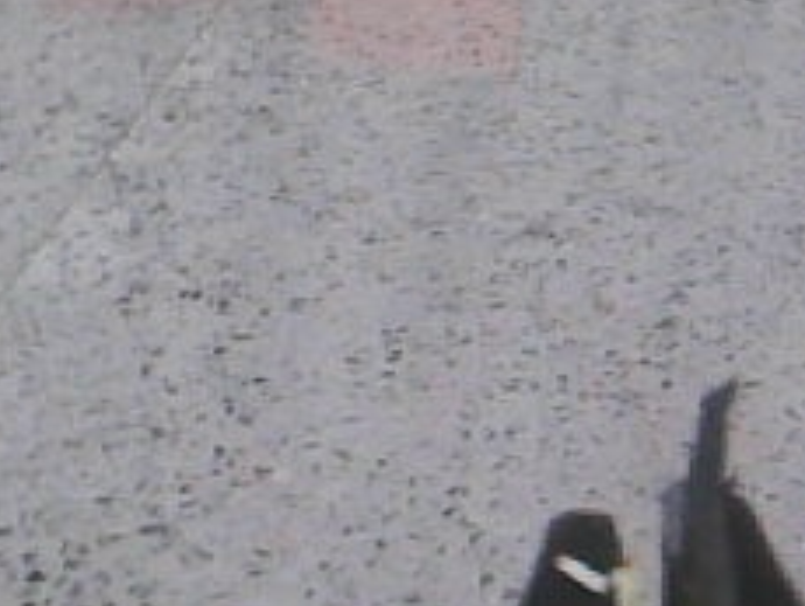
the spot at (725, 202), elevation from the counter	0 mm.
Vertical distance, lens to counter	160 mm.
